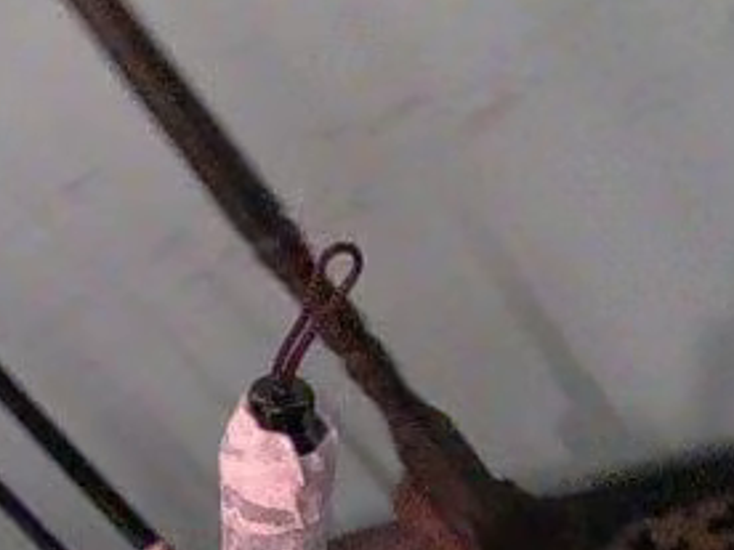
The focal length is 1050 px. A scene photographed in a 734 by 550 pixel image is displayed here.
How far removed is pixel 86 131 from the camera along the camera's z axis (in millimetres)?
407

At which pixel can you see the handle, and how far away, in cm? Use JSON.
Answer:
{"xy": [272, 527], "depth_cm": 13.4}

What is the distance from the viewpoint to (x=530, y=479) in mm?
466

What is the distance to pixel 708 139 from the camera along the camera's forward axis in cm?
35.7

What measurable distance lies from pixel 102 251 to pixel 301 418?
13.13 inches

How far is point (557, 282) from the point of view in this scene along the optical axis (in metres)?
0.40

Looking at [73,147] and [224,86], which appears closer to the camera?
[224,86]

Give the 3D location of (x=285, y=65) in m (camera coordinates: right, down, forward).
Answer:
(-0.029, -0.075, 0.372)

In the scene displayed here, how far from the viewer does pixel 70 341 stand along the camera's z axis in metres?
0.48

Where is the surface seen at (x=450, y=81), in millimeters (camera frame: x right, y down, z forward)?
(27, -66, 363)

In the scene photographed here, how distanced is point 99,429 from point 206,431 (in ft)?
0.20

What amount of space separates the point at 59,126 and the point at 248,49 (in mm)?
92

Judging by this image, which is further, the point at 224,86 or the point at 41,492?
the point at 41,492

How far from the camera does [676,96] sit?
351mm

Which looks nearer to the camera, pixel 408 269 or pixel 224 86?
pixel 224 86

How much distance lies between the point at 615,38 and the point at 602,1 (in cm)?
1.3

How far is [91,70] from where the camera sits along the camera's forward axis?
0.39 meters

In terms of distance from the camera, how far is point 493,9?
34.5cm
